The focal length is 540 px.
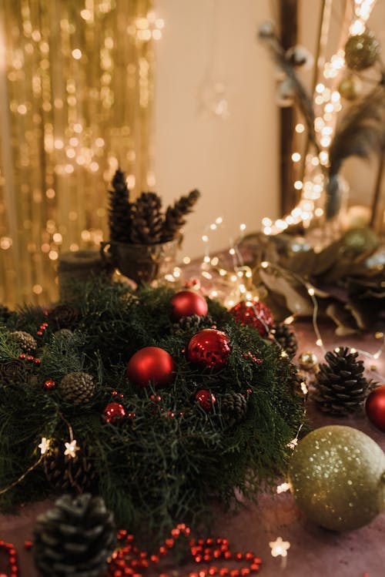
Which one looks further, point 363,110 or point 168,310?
point 363,110

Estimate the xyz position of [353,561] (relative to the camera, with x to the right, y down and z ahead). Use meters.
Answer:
(0.16, 0.28, 0.55)

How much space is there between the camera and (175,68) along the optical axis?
2.21 meters

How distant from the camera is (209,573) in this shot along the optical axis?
52 cm

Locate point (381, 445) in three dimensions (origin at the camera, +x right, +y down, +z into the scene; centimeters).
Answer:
(25, 21, 72)

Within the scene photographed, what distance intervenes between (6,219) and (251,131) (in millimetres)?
1335

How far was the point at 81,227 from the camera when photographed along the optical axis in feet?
6.81

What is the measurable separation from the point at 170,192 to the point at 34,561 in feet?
6.56

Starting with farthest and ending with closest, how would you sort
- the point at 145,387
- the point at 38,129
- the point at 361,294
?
the point at 38,129 → the point at 361,294 → the point at 145,387

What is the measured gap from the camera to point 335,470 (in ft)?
1.87

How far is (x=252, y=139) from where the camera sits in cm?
269

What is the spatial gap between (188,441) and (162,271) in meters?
0.47

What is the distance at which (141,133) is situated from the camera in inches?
84.0

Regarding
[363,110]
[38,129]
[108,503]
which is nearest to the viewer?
[108,503]

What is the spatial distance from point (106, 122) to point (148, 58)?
0.30m

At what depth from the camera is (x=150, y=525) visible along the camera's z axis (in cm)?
53

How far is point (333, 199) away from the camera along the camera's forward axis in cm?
155

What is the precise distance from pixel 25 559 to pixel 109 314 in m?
0.36

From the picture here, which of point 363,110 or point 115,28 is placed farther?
point 115,28

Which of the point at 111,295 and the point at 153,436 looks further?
the point at 111,295

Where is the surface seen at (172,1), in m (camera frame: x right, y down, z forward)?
(-0.08, -1.11, 2.09)

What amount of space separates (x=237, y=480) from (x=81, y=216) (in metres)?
1.61

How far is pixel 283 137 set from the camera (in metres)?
2.84
